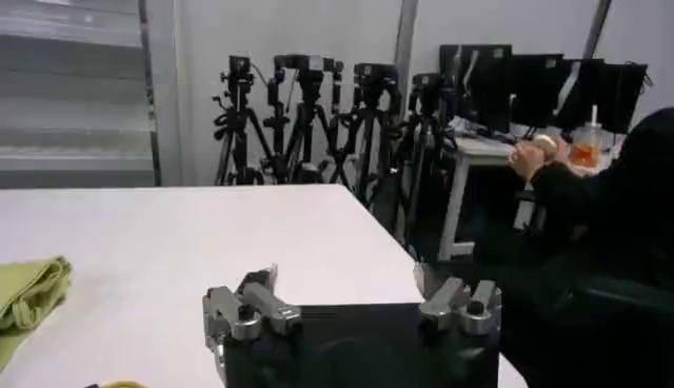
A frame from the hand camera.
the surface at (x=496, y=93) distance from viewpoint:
4.9 ft
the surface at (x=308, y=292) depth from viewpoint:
1.4 ft
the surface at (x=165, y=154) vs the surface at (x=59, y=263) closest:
the surface at (x=59, y=263)
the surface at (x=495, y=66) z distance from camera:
4.7 ft
